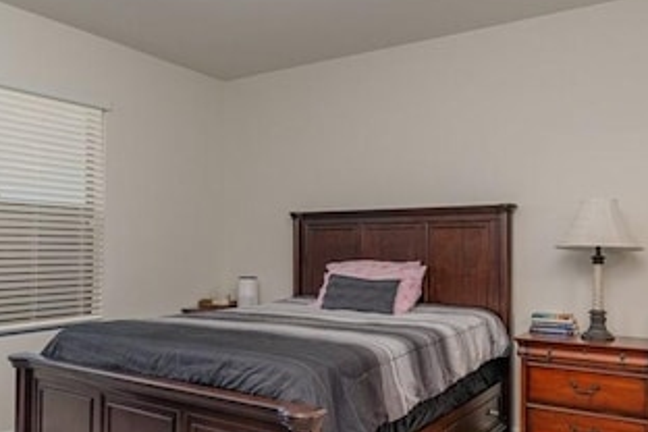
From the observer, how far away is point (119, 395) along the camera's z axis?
7.54 ft

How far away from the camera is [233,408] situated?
1.94 meters

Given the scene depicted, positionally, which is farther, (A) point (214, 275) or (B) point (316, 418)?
(A) point (214, 275)

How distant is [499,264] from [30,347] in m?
3.02

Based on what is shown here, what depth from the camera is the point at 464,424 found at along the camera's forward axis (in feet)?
9.82

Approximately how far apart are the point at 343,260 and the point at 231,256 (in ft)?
4.03

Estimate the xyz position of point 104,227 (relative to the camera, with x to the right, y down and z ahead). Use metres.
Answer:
(-1.55, 0.09, 4.09)

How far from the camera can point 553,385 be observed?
3059 millimetres

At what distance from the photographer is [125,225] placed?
426 centimetres

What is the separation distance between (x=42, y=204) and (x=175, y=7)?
4.96ft

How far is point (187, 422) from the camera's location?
6.86 feet

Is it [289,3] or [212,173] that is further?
[212,173]

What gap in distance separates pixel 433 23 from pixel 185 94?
2.11 meters

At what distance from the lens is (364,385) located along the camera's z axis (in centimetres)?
214

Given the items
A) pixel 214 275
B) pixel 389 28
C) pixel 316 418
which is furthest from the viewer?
pixel 214 275

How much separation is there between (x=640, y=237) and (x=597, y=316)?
560 millimetres

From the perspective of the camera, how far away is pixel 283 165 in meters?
4.83

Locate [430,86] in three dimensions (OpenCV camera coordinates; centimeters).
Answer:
(75, -90, 413)

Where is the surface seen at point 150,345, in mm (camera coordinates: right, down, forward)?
(-707, 533, 2336)

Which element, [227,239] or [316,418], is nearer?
[316,418]

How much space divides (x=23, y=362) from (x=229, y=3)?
2.28 meters

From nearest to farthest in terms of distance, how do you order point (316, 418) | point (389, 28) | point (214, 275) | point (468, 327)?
point (316, 418) → point (468, 327) → point (389, 28) → point (214, 275)

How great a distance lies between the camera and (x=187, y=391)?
6.75 ft
